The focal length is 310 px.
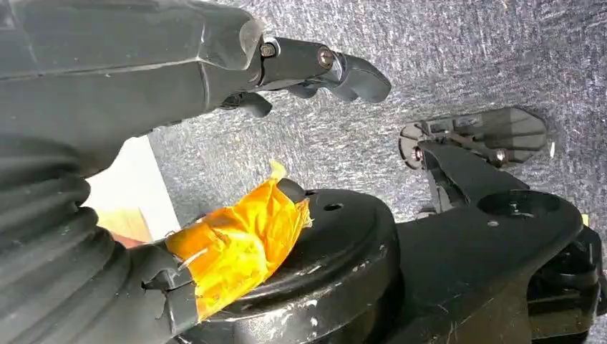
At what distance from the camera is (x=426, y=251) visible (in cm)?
17.9

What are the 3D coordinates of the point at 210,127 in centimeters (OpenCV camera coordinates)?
(-38.7, -17.9, 120.7)

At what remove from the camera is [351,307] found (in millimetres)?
113

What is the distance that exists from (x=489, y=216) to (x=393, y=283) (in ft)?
0.407

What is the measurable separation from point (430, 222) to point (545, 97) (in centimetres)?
48.1

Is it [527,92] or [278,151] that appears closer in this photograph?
[527,92]

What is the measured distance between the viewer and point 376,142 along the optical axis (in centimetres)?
76.9

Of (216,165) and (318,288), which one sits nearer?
(318,288)

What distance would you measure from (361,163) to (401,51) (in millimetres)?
290

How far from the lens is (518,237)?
0.586 feet

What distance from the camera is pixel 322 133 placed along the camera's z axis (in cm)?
86.9

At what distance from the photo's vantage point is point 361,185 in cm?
83.6

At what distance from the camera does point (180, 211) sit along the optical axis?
160.2cm

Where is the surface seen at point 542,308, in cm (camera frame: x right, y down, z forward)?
(13.2, 7.6, 17.1)

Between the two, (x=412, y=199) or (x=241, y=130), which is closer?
(x=412, y=199)

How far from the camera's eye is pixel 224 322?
0.343ft

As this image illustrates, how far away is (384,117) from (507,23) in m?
0.292

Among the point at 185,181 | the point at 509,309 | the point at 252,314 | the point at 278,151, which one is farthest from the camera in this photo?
the point at 185,181

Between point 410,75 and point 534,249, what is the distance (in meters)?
0.565

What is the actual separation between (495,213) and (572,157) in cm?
44.3

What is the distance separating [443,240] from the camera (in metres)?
0.189

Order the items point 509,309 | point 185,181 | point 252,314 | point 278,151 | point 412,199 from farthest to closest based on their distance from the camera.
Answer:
point 185,181
point 278,151
point 412,199
point 509,309
point 252,314

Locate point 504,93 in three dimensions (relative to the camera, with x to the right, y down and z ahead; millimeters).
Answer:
(364, -148, 564)
